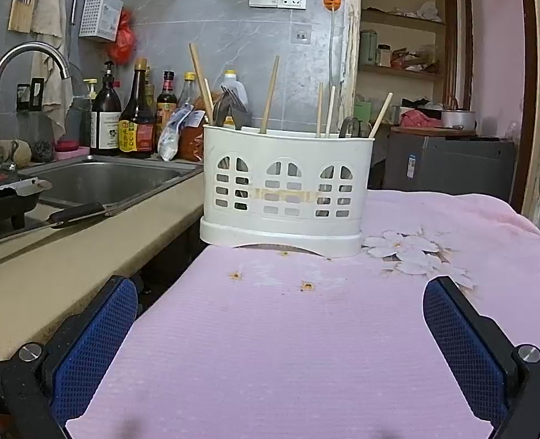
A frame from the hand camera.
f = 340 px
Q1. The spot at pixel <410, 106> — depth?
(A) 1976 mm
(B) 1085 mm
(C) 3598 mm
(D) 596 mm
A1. A

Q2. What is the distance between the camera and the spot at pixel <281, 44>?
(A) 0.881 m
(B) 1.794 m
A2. A

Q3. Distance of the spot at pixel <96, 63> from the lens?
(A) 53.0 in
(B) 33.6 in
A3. B

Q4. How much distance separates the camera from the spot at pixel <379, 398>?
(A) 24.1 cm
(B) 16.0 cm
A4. B

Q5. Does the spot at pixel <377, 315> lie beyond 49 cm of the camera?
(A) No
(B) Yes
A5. A

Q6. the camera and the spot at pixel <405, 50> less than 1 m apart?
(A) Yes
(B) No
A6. B

